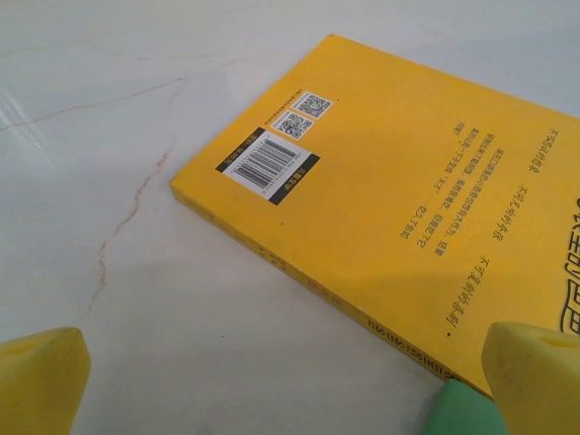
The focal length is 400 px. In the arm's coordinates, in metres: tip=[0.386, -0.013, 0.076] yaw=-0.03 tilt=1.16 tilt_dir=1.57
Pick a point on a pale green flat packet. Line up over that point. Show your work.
Pale green flat packet: at (456, 417)
Spot straight below the gripper: (296, 401)
Gap right in the image ≈ 0.048 m
Gap up in the image ≈ -0.009 m
Image right, in the arm's axes = (cos(yaw), sin(yaw)) = (cos(-0.03), sin(-0.03)) = (1.000, -0.030)
Image up, in the arm's axes = (-sin(yaw), cos(yaw)) = (0.030, 1.000)
Move = gap right × image right + gap up × image up = 0.048 × (1.000, -0.030) + (-0.009) × (0.030, 1.000) = (0.048, -0.010) m
Goal = tip + move = (0.386, -0.013) + (0.048, -0.010) = (0.434, -0.023) m
Length of the move = √(0.048² + (-0.010)²) = 0.049 m
Lined up before moving (within 0.02 m)? 0.049 ≥ 0.02, so no
